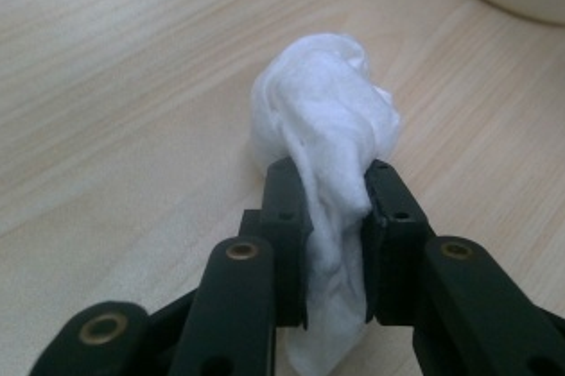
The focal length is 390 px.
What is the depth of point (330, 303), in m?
0.084
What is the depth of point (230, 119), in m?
0.128
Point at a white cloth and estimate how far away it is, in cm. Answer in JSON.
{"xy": [325, 117], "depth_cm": 9.2}
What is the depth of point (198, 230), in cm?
11.1
